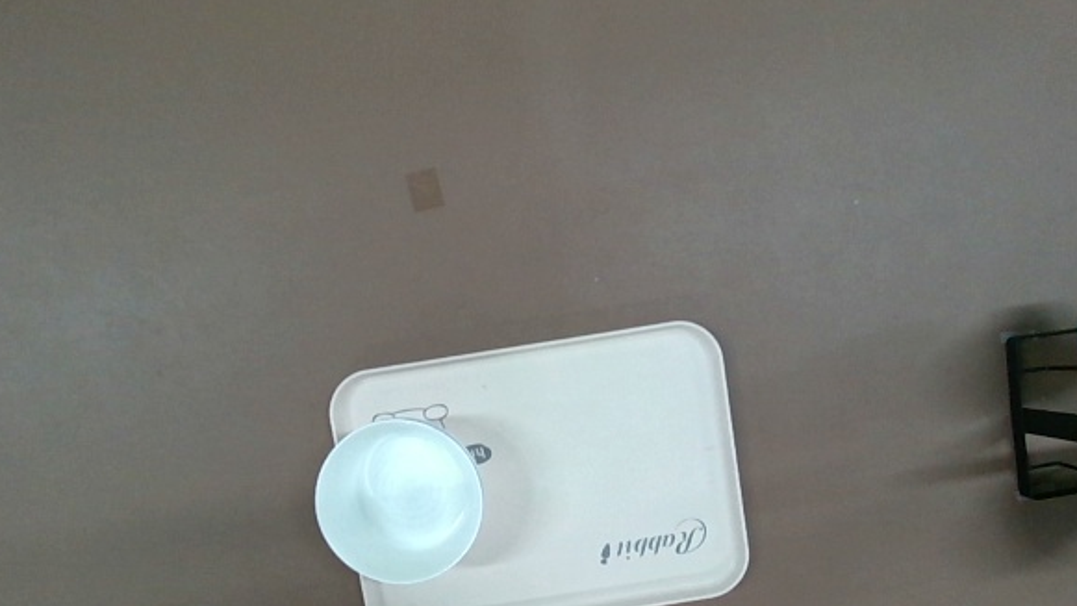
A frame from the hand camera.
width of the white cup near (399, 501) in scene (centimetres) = 11.8
